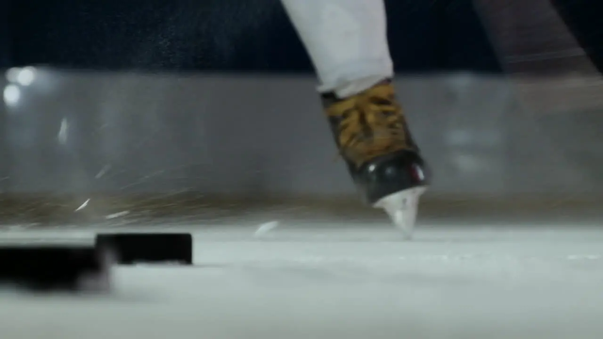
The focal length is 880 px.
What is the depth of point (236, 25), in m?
1.19
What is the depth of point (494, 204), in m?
1.18
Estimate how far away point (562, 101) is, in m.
1.20
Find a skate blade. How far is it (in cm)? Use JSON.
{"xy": [402, 208], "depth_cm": 101.1}
